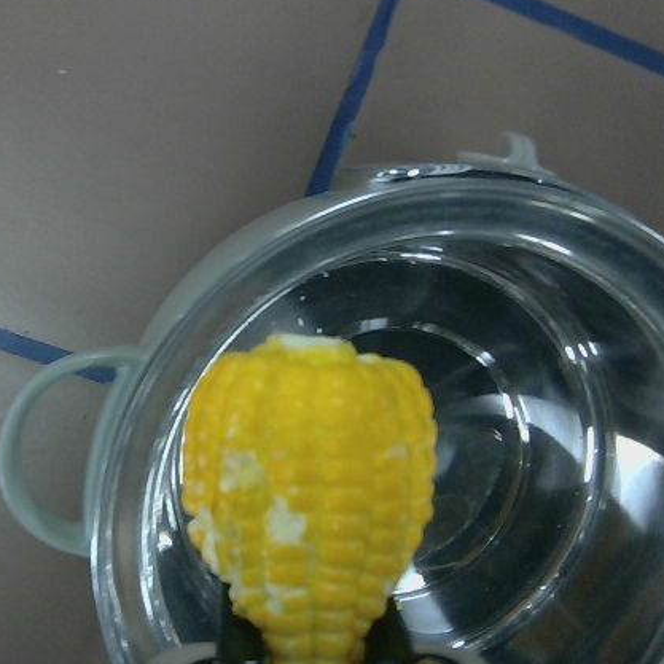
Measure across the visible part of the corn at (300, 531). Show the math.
Physical span ≈ 4.3 cm
Opposite edges: (189, 529), (421, 535)
Span in pixels = √((421 - 189)² + (535 - 529)²) = 232 px
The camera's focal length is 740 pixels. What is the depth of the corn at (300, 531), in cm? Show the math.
Depth = focal length · physical span / span in pixels = 740 · 4.3 / 232 = 13.7 cm
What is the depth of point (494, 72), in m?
0.358
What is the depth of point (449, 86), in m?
0.357
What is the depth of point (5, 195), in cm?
35.4
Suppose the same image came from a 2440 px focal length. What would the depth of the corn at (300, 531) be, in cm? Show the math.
Depth = focal length · physical span / span in pixels = 2440 · 4.3 / 232 = 45.2 cm
